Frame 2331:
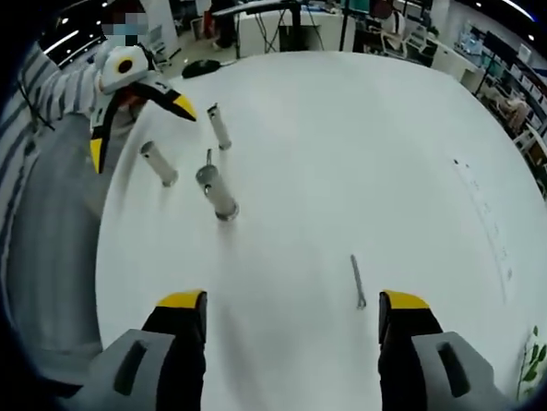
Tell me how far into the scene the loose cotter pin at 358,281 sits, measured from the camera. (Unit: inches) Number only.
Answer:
6.3
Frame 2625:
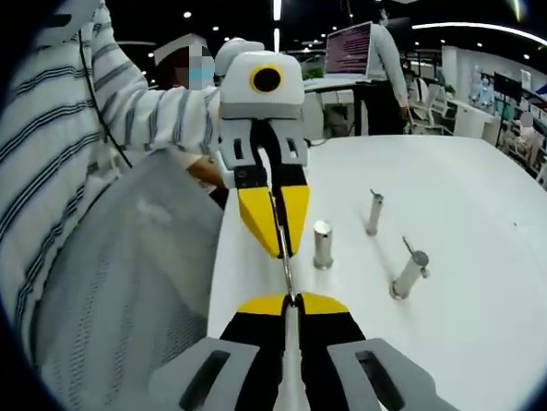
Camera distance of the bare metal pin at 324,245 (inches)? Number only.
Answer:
7.8
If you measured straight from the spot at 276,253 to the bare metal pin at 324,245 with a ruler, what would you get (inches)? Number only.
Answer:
3.6
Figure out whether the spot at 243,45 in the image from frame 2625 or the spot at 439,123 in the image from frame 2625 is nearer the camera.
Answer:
spot at 243,45 in the image from frame 2625
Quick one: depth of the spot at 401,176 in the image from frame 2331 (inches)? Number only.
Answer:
8.2
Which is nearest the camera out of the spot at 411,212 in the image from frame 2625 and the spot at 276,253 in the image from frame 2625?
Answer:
spot at 276,253 in the image from frame 2625
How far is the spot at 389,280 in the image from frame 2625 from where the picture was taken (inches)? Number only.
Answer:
7.5
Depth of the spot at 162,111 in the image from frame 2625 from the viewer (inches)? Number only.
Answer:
9.3
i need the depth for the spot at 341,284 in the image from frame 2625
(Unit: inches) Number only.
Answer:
8.0
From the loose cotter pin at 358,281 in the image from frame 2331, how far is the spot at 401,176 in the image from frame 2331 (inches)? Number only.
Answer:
5.8
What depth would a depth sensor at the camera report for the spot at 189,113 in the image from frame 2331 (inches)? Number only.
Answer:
9.5
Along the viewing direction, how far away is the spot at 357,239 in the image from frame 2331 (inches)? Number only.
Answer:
7.0
